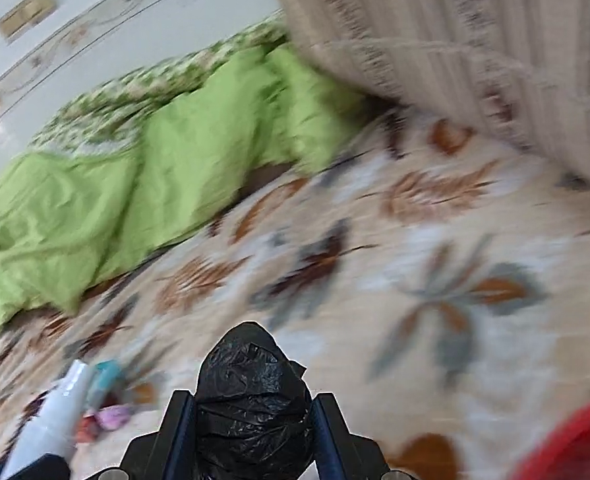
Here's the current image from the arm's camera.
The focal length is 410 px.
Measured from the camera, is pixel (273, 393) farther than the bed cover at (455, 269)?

no

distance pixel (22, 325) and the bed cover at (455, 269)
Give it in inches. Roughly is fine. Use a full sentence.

Measured in 3D, the distance from pixel (22, 325) to the bed cover at (455, 269) is 34 in.

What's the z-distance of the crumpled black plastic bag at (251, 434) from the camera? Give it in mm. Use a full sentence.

The crumpled black plastic bag at (251, 434) sits 99 mm from the camera.

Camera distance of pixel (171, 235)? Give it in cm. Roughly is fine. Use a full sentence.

The camera is separated from pixel (171, 235) by 75 cm.

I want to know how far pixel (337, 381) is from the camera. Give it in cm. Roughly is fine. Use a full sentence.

Along the camera's viewing axis, pixel (337, 381) is 30 cm out.

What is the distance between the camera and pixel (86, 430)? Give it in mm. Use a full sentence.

The range from the camera to pixel (86, 430) is 368 mm.

